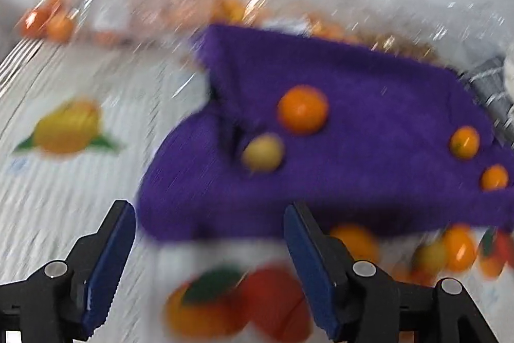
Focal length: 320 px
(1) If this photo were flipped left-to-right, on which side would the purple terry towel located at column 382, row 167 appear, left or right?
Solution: Left.
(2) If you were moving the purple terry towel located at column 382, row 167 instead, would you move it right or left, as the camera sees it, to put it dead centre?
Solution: Left.
